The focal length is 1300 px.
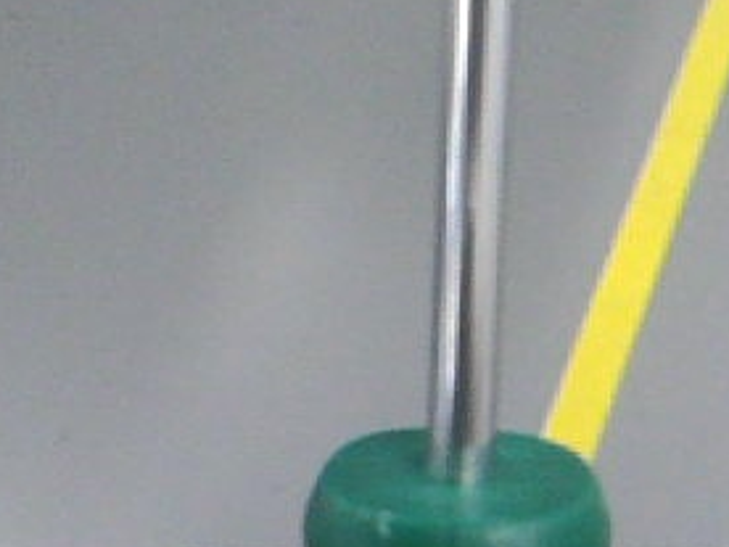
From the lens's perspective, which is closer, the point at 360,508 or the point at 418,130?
the point at 360,508

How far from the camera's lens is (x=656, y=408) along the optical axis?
1333 mm

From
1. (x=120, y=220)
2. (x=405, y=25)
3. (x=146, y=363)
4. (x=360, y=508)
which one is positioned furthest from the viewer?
(x=405, y=25)

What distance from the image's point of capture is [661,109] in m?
1.55

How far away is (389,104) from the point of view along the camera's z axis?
1.60 m

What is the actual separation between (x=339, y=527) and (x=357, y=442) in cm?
1.5

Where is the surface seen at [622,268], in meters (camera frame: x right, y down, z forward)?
(0.282, -0.006, 1.432)

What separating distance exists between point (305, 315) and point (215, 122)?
0.30m

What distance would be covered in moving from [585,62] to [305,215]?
397 millimetres

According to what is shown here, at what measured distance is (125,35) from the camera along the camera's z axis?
1700 mm

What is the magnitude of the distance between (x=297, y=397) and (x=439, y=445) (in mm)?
1286

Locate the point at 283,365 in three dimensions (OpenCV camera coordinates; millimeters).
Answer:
(-87, 100, 1413)

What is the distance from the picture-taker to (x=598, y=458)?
4.289 ft

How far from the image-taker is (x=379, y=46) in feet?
5.41

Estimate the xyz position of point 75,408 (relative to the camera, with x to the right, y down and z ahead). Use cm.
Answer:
(-30.6, 14.3, 141.3)

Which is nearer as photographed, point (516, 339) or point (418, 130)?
point (516, 339)

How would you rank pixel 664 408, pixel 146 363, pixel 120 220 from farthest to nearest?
pixel 120 220 → pixel 146 363 → pixel 664 408

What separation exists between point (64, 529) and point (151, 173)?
1.468 feet

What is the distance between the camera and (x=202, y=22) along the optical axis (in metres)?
1.70

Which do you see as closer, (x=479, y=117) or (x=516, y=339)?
(x=479, y=117)

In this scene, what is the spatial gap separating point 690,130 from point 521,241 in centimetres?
27.0

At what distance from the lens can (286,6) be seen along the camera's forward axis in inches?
66.97

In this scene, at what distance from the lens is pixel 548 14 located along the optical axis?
5.415 feet
